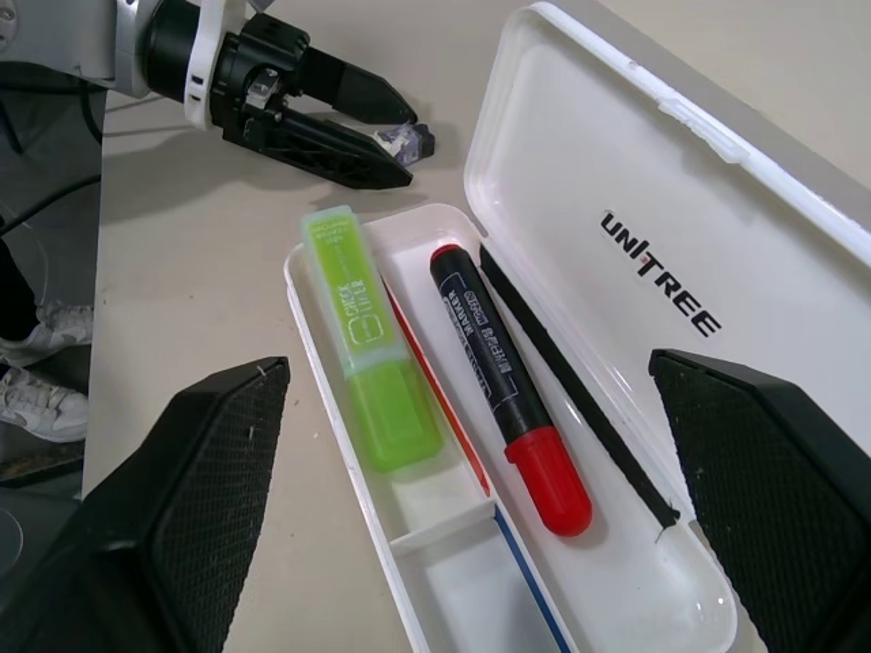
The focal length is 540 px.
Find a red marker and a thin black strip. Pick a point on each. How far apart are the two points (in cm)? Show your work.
Red marker: pixel (505, 396), depth ≈ 19.2 cm
Thin black strip: pixel (572, 396), depth ≈ 20.3 cm
Difference across the image ≈ 2.7 cm
Depth difference = 20.3 − 19.2 = 1.1 cm
Distance = √(difference across the image² + depth difference²) = √(2.7² + 1.1²) = 2.9 cm
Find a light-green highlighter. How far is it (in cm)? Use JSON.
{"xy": [368, 340], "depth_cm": 20.3}
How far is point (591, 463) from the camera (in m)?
0.191
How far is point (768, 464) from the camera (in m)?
0.069
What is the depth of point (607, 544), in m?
0.173
